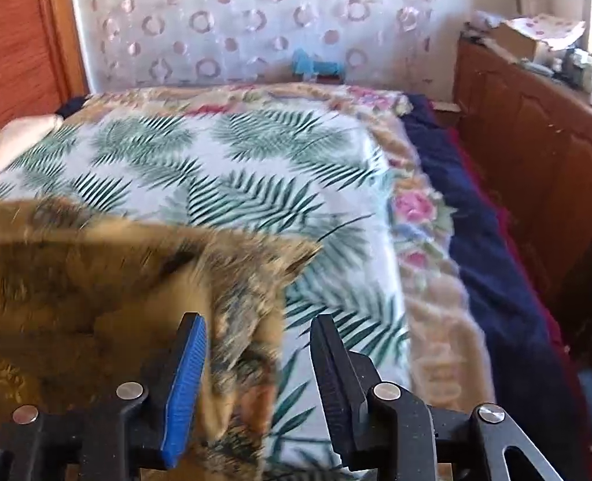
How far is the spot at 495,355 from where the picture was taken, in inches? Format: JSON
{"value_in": 20.9}
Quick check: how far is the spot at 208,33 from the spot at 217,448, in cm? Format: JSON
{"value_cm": 218.3}
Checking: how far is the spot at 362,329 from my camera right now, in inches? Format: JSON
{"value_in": 9.5}
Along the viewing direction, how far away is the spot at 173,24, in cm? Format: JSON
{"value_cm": 178.4}
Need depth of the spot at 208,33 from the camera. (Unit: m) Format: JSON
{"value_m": 1.833}
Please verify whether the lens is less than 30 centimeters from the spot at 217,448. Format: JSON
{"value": true}
